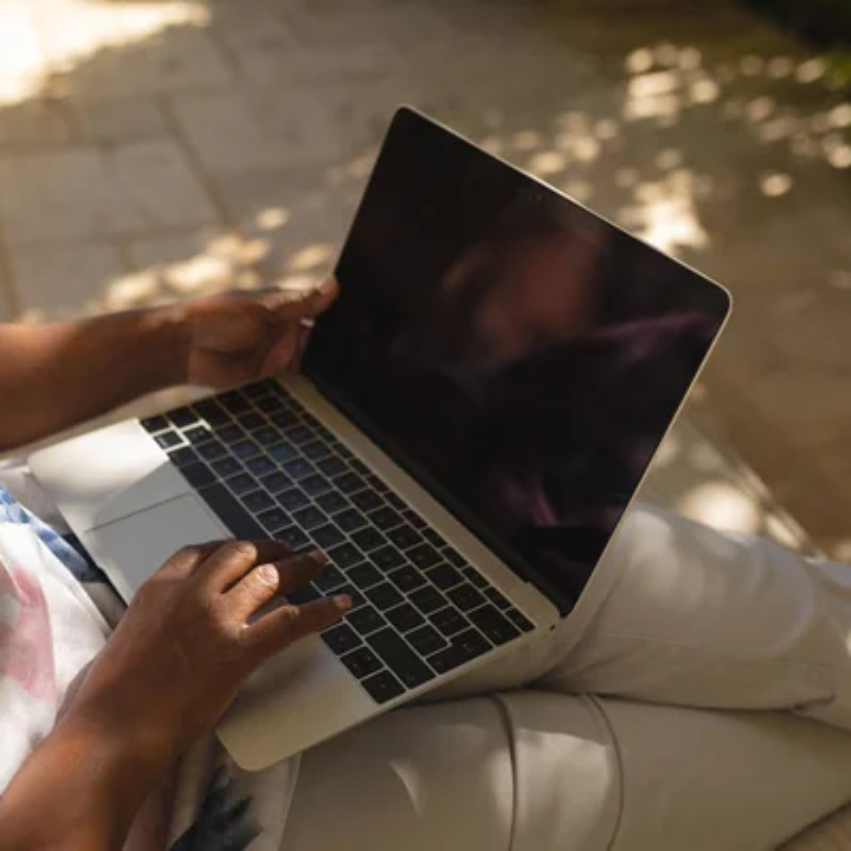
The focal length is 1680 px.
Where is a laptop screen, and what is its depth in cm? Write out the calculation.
Position in the image: (507, 347)
Edge pixels: (384, 147), (613, 530)
Size in pixels = √((613 − 384)² + (530 − 147)²) = 446 px
Physical size ≈ 23.8 cm
Depth = focal length × physical size / size in pixels = 1680 × 23.8 / 446 = 89.7 cm
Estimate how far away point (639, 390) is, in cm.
83.1
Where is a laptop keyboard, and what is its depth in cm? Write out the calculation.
Position in the image: (345, 526)
Edge pixels: (196, 403), (473, 658)
Size in pixels = √((473 − 196)² + (658 − 403)²) = 377 px
Physical size ≈ 20.7 cm
Depth = focal length × physical size / size in pixels = 1680 × 20.7 / 377 = 92.2 cm
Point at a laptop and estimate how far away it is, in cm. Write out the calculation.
Position in the image: (420, 435)
Edge pixels: (222, 722), (643, 243)
Size in pixels = √((643 − 222)² + (722 − 243)²) = 638 px
Physical size ≈ 34.3 cm
Depth = focal length × physical size / size in pixels = 1680 × 34.3 / 638 = 90.3 cm
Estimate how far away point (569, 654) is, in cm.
91.7
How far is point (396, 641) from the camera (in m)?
0.86
